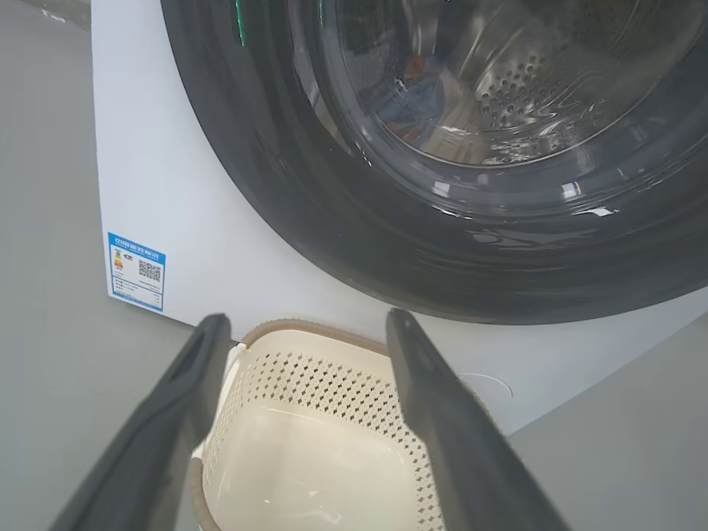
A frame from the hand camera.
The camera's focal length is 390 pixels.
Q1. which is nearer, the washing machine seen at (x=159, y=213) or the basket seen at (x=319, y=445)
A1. washing machine

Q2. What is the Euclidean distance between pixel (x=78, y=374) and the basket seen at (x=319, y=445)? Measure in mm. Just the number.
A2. 285

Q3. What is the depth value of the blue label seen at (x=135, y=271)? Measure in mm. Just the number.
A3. 430

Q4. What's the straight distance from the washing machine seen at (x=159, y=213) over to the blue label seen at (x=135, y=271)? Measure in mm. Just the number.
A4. 104

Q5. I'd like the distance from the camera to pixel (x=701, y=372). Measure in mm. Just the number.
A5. 892

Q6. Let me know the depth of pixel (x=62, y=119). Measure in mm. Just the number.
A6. 663

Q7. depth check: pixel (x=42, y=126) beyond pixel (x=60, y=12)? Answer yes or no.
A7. no

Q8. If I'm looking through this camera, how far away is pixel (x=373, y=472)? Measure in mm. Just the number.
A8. 478

